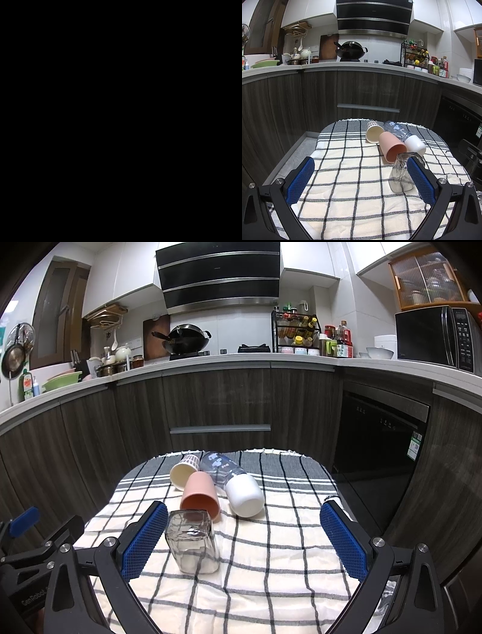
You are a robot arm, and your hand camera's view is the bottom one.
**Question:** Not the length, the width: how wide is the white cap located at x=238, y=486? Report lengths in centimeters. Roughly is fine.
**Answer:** 6 cm

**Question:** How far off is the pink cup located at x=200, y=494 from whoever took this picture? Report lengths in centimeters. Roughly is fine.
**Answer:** 31 cm

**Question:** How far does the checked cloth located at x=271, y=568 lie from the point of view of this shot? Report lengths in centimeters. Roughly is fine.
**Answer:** 24 cm

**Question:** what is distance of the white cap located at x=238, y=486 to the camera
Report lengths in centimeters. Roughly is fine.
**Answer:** 35 cm

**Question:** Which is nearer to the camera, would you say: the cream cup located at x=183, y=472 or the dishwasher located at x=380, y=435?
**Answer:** The cream cup

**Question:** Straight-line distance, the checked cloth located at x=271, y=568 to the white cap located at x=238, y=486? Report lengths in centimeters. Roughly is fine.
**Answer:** 16 cm

